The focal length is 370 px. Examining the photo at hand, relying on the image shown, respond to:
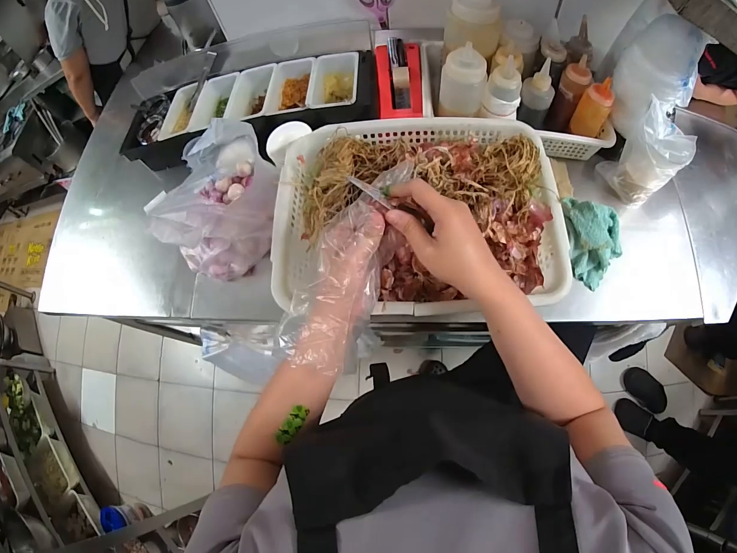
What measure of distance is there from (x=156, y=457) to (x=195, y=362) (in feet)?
1.614

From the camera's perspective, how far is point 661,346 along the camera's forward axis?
3.494 feet

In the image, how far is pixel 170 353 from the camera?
134.4 cm

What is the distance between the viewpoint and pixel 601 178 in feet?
1.719

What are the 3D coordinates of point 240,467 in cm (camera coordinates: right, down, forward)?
(-13.9, 20.0, 33.1)

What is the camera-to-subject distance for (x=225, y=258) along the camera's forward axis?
0.503 meters

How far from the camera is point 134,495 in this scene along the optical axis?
3.975ft

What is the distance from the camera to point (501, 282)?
318 mm

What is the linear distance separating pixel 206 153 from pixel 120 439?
5.020 feet

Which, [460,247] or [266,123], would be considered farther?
[266,123]

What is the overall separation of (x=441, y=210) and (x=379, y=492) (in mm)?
232

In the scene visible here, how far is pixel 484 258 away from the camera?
0.317 metres

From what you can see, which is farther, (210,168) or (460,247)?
(210,168)

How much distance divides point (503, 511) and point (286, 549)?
0.148 m

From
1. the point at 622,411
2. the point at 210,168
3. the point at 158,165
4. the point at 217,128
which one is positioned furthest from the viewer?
the point at 622,411

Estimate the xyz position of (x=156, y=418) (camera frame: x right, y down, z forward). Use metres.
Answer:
(-0.925, 0.593, 1.294)

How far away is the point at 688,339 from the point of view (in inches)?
40.40

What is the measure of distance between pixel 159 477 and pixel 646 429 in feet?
6.469

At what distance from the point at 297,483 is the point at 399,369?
1.005 m

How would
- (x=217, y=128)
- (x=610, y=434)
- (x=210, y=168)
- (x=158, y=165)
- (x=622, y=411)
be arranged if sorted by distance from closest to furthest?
(x=610, y=434)
(x=217, y=128)
(x=210, y=168)
(x=158, y=165)
(x=622, y=411)

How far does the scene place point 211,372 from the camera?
132.3 centimetres

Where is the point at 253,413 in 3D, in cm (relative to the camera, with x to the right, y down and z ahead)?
(-12.4, 14.3, 35.6)

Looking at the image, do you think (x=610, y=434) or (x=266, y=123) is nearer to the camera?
(x=610, y=434)
